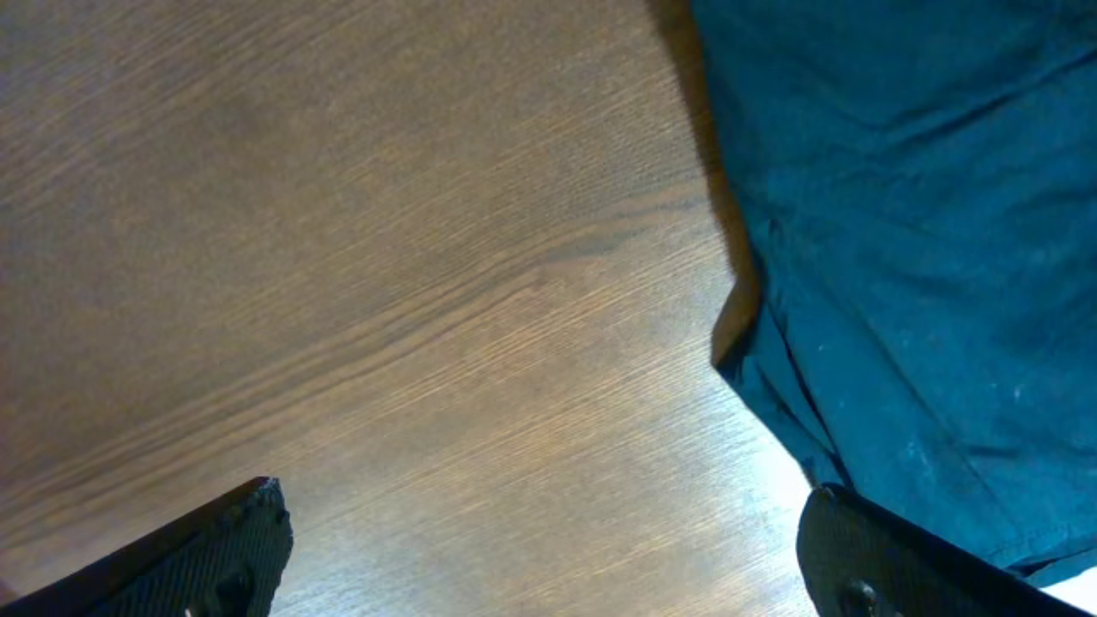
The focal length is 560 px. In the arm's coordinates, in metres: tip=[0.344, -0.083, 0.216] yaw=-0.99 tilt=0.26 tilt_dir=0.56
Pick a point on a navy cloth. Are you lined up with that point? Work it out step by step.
Navy cloth: at (904, 110)
Going straight down, the gripper lands at: (544, 300)
Offset right in the picture ≈ 0.172 m
Offset up in the picture ≈ 0.099 m
Picture right, in the arm's axes = (cos(yaw), sin(yaw)) = (cos(-0.99), sin(-0.99)) = (0.549, -0.836)
Picture up, in the arm's axes = (-sin(yaw), cos(yaw)) = (0.836, 0.549)
Move = offset right × picture right + offset up × picture up = 0.172 × (0.549, -0.836) + 0.099 × (0.836, 0.549) = (0.177, -0.089) m
New position = tip + move = (0.344, -0.083) + (0.177, -0.089) = (0.521, -0.172) m
Length of the move = √(0.177² + (-0.089)²) = 0.198 m
Lined up (within 0.02 m)? 0.198 ≥ 0.02, so no
